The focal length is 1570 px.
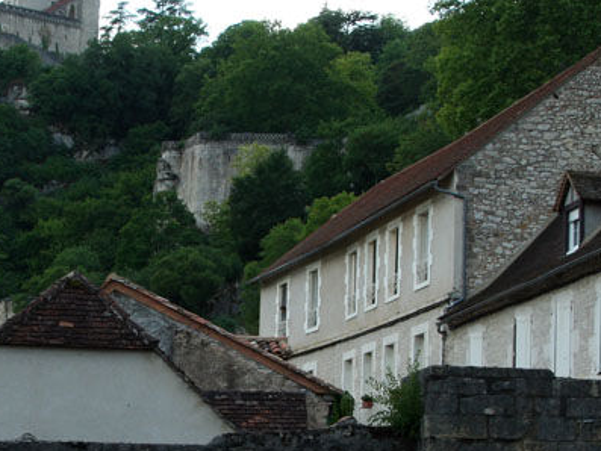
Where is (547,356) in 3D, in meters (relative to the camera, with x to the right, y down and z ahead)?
(4.14, 2.21, 26.58)

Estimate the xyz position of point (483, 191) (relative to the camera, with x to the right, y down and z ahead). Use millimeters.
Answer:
(3562, -650, 30974)

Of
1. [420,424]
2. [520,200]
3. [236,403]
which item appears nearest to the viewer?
[420,424]

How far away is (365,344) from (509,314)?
7.71 meters

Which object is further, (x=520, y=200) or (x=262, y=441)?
(x=520, y=200)

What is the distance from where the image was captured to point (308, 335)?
131 feet

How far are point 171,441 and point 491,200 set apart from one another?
47.9 ft

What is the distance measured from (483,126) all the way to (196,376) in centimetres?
1220

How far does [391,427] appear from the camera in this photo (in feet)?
46.2

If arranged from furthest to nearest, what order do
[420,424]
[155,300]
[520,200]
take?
1. [520,200]
2. [155,300]
3. [420,424]

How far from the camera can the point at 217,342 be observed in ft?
77.5

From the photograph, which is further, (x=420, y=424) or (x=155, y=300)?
(x=155, y=300)

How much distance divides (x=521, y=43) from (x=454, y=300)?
677 inches

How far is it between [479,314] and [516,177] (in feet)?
10.8

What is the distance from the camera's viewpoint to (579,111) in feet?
104

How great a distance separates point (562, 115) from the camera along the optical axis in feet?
104

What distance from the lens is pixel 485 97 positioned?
4614 cm

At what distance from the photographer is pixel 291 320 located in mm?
41585

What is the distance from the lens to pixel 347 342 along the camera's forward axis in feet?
121

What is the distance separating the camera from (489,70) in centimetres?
4624

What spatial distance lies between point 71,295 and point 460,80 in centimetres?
3027

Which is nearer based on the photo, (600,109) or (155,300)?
(155,300)

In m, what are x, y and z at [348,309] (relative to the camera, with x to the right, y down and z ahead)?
(1.15, 2.00, 37.35)
